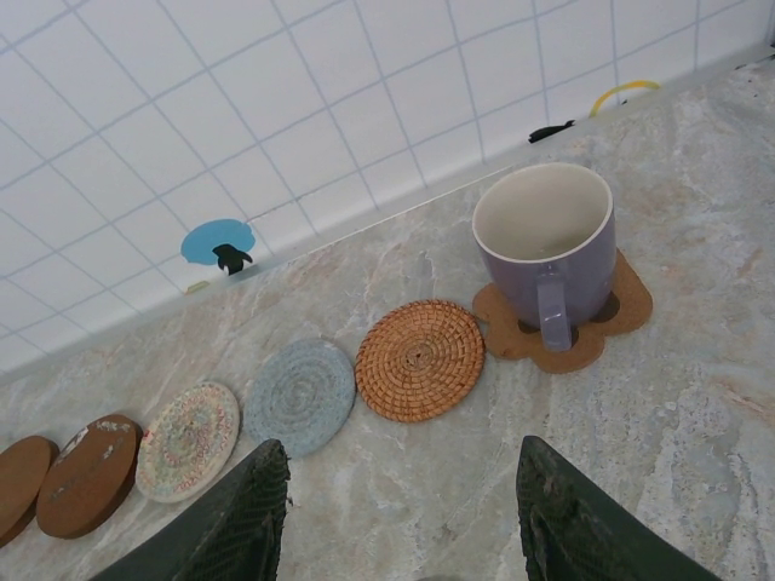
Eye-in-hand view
[request] Going sideways, which direction moves the gripper toward the purple cup located at (x=545, y=242): right or left?
(a) right
(b) left
[reply] a
[request] In screen terms, is the purple cup located at (x=545, y=242) up or down from the cork flower coaster located at (x=606, y=333)?
(a) down
(b) up
[reply] b
[request] Assuming the gripper does not move, does the cork flower coaster located at (x=606, y=333) need to slide leftward to line up with it?
(a) No
(b) Yes
[reply] b
[request] To get to the purple cup located at (x=545, y=242), must the woven coaster located at (x=420, y=360) move right or left in the picture?
(a) left
(b) right
[reply] b
[request] As seen in the frame, should the purple cup located at (x=545, y=242) be carried up or down to reach the woven coaster located at (x=420, y=360)?
(a) up
(b) down
[reply] b
[request] Would a 60 centimeters advance along the gripper axis leave the fingertips short of the level of the purple cup located at (x=545, y=242)?
(a) Yes
(b) No
[reply] b
